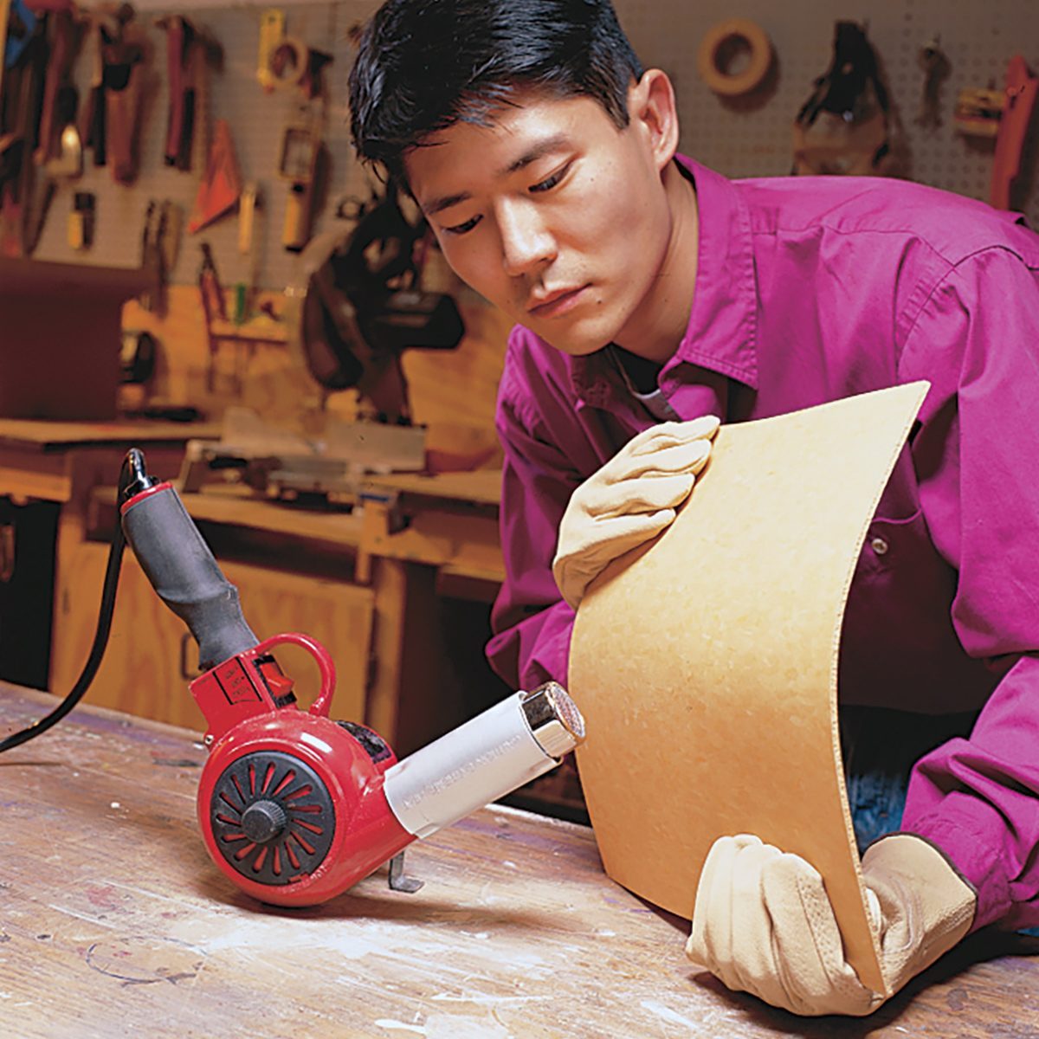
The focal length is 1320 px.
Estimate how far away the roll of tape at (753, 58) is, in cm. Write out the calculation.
Edge pixels: (736, 19), (736, 97)
Physical size ≈ 16.1 cm
Size in the image = 97 − 19 = 78 px
Distance from the camera = focal length × physical size / size in the image = 1320 × 16.1 / 78 = 272.5 cm
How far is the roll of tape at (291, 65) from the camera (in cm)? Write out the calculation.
Edge pixels: (289, 36), (289, 88)
Physical size ≈ 12.6 cm
Size in the image = 88 − 36 = 52 px
Distance from the camera = focal length × physical size / size in the image = 1320 × 12.6 / 52 = 319.8 cm
